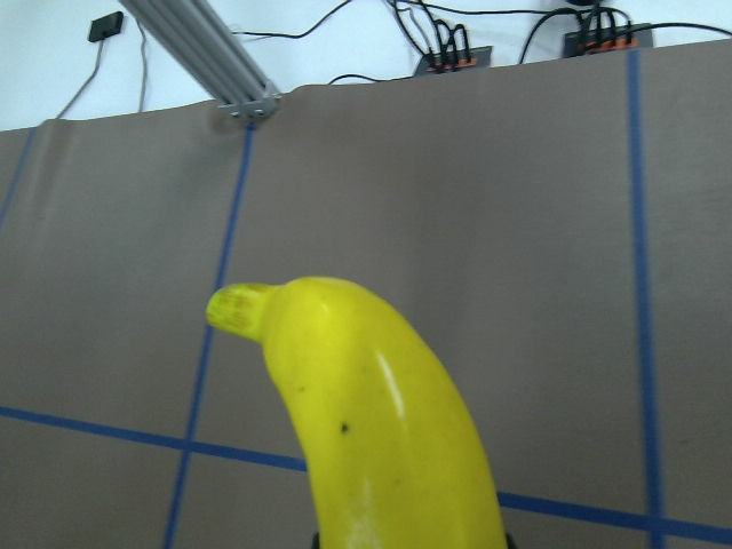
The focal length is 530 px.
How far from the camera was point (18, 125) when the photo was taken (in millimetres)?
1020

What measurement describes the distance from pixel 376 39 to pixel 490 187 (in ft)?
1.24

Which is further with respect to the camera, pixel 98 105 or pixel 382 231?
pixel 98 105

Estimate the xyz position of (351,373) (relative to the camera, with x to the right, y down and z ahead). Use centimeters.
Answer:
(-0.4, 2.5, 13.2)

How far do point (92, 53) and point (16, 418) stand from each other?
2.373 ft

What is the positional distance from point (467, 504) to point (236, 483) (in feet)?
1.35

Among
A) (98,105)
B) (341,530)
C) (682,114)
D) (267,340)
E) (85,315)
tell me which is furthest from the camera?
(98,105)

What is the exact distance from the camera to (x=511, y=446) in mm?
404

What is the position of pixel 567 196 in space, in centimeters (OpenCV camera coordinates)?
(17.4, -6.6, 45.5)

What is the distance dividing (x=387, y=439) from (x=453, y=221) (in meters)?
0.38

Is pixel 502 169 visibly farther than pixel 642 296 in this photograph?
Yes

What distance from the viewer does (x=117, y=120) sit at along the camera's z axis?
729mm

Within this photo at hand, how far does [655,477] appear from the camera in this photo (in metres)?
0.36

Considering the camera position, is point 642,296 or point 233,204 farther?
point 233,204

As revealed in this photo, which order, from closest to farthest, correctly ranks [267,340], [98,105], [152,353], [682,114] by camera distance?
[267,340] < [682,114] < [152,353] < [98,105]

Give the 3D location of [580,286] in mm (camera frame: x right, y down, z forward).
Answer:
(173, 11, 425)

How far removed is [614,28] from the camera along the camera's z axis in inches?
22.61

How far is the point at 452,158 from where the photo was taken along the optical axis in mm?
510

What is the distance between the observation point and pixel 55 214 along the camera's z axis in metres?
0.71

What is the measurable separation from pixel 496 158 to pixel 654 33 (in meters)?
0.27

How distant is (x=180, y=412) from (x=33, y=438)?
20.2 cm

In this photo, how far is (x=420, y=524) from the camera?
0.11 meters

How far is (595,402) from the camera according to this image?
39.3 cm
